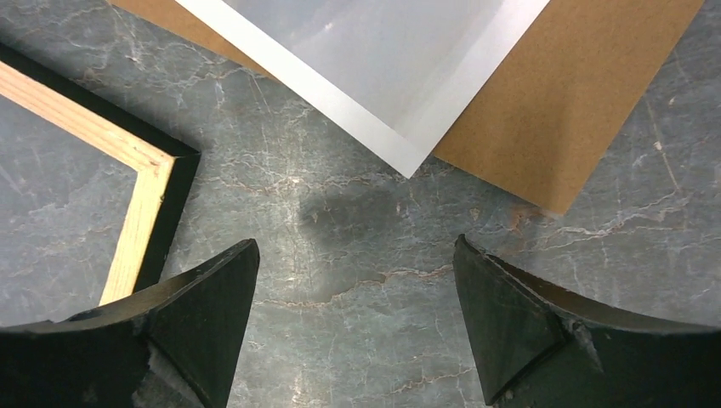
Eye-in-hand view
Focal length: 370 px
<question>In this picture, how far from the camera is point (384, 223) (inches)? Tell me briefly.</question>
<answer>Relative to the camera, point (384, 223) sits at a depth of 7 inches.</answer>
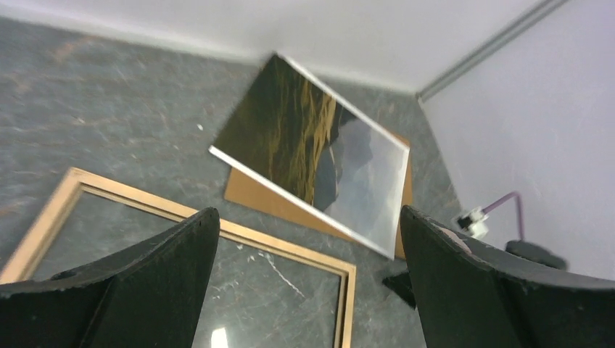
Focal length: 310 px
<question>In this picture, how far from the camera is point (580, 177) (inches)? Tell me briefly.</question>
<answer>Relative to the camera, point (580, 177) sits at a depth of 25 inches.</answer>
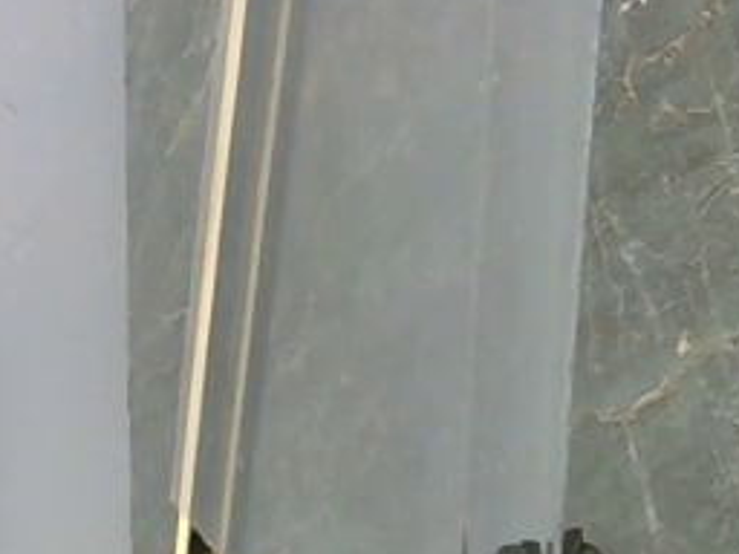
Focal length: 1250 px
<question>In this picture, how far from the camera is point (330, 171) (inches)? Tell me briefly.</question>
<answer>Relative to the camera, point (330, 171) sits at a depth of 17 inches.</answer>
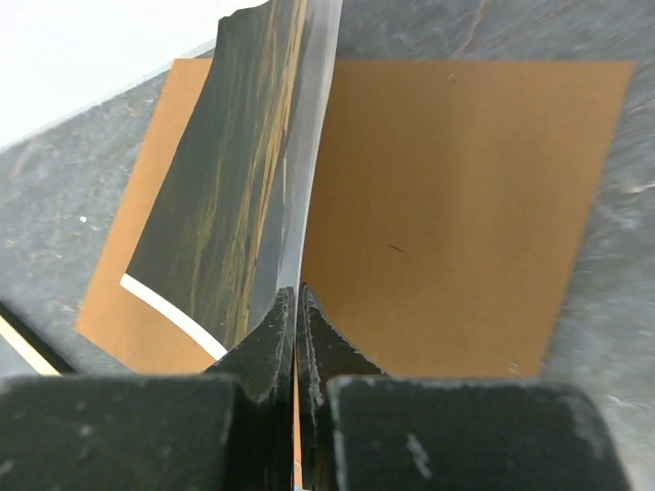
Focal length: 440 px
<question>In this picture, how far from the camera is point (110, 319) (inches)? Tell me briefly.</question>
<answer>Relative to the camera, point (110, 319) sits at a depth of 16 inches.</answer>
